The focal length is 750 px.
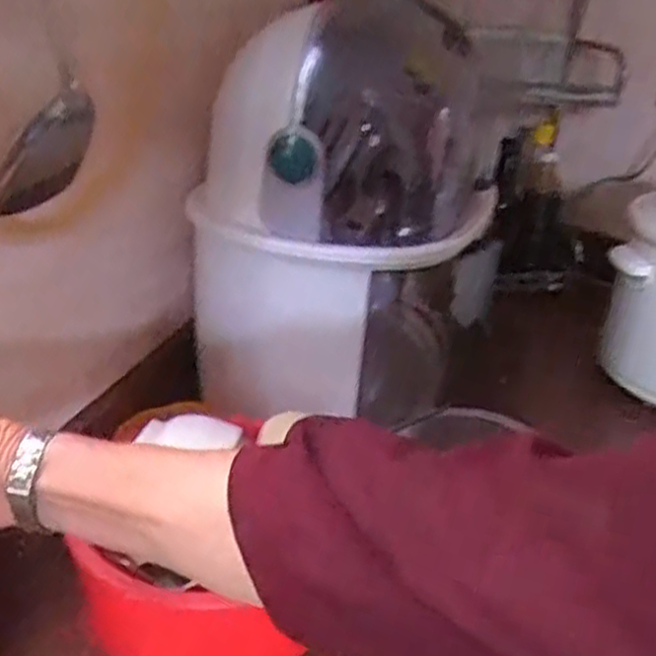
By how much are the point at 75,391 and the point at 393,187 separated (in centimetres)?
32.7

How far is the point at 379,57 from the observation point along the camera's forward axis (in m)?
0.796

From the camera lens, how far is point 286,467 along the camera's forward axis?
323 mm

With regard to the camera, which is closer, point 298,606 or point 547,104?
point 298,606

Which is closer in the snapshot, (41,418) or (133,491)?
(133,491)

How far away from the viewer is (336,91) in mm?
630

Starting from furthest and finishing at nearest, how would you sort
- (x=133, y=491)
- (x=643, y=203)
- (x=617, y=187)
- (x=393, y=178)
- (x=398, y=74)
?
1. (x=617, y=187)
2. (x=643, y=203)
3. (x=398, y=74)
4. (x=393, y=178)
5. (x=133, y=491)

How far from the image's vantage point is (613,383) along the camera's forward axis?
888 mm

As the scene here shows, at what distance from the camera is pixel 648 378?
84.8cm

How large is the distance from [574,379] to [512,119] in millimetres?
421

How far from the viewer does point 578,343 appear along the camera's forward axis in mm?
868

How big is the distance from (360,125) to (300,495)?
16.20 inches

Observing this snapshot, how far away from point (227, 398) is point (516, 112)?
62.0 cm

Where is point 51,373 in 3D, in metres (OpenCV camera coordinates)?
(-0.226, 0.037, 0.608)

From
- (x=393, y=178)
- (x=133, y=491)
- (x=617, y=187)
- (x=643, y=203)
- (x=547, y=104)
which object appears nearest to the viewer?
(x=133, y=491)

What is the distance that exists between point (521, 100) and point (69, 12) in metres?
0.640

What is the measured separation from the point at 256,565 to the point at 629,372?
65.4 cm

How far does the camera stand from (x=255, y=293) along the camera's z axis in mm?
653

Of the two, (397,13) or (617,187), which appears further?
(617,187)

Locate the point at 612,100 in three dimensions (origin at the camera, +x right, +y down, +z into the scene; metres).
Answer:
(0.394, -0.316, 1.036)

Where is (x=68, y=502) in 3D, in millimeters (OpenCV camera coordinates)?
(-129, 87, 368)

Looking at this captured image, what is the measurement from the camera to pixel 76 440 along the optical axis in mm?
378

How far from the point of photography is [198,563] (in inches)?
13.80
